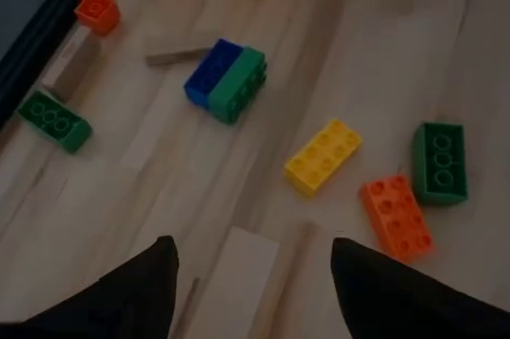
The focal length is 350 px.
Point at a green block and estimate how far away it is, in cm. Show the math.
Location: (47, 114)
Edges: (27, 100), (83, 141)
Apparent size = sqrt((83 - 27)^2 + (141 - 100)^2) = 69 px
True size ≈ 6.7 cm
Depth = focal length * true size / apparent size = 350 * 6.7 / 69 = 34.0 cm
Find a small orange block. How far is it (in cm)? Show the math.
Location: (393, 210)
Edges: (381, 181), (413, 258)
Apparent size = sqrt((413 - 381)^2 + (258 - 181)^2) = 83 px
True size ≈ 6.2 cm
Depth = focal length * true size / apparent size = 350 * 6.2 / 83 = 26.1 cm
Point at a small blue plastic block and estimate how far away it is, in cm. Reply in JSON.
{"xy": [221, 57], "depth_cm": 32.3}
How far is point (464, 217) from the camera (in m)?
0.277
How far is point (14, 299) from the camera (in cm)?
28.3
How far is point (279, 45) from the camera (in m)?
0.351
